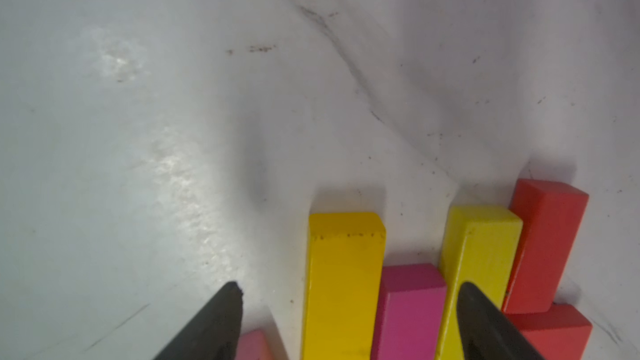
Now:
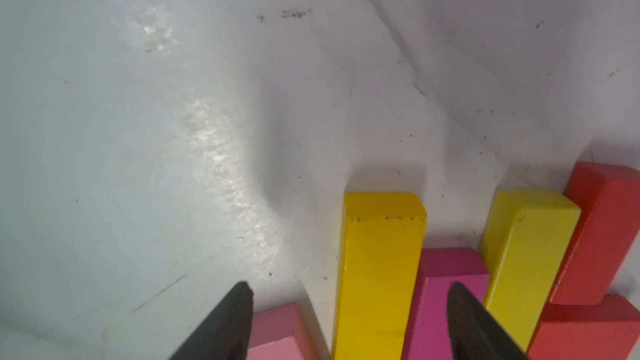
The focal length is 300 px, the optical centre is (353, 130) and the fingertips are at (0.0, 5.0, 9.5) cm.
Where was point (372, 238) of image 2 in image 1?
[336, 256]
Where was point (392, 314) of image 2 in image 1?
[357, 333]
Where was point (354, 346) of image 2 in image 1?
out of view
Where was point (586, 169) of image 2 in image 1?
[526, 185]
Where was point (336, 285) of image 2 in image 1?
[302, 306]
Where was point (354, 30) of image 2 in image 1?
[315, 63]
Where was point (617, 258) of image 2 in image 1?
[558, 266]
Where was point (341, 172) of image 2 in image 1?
[306, 193]
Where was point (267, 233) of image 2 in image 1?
[233, 257]
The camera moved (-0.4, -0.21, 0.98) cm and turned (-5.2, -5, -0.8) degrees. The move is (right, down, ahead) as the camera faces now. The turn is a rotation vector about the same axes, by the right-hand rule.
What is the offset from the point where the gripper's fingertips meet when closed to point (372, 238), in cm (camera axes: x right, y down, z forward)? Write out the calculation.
Match in image 1: (336, 256)
Lens distortion: small, but non-square pixels can throw off triangulation
Depth ~ 10.8 cm
Right of the camera ~ 0.7 cm
Down from the camera ~ 3.7 cm
Offset = (right, down, depth) - fingertips = (0.7, 3.7, 10.8) - (0.0, 5.0, 9.5) = (0.7, -1.3, 1.3) cm
Is that point where the fingertips would close? no
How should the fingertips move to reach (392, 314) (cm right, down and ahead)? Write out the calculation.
Match in image 1: (357, 333)
Lens distortion: small
Corrected for the turn = (357, 333) rotated by (5.2, 5, 0.8) degrees = (380, 296)
Shift in y = 296 - 314 = -18 px
Pixels from centre = 296 - 130 = 166 px
Depth = (focal length * move down - pixels from centre * move ahead) / shift = (300 * (-0.21) - 166 * 0.98) / (-18) = (-63 - 162.68) / (-18) = -225.68 / (-18) = 12.5 cm
Right of the camera ~ 1.6 cm
Down from the camera ~ 7.2 cm
Offset = (right, down, depth) - fingertips = (1.6, 7.2, 12.5) - (0.0, 5.0, 9.5) = (1.6, 2.2, 3.0) cm
Is that point where the fingertips would close? no
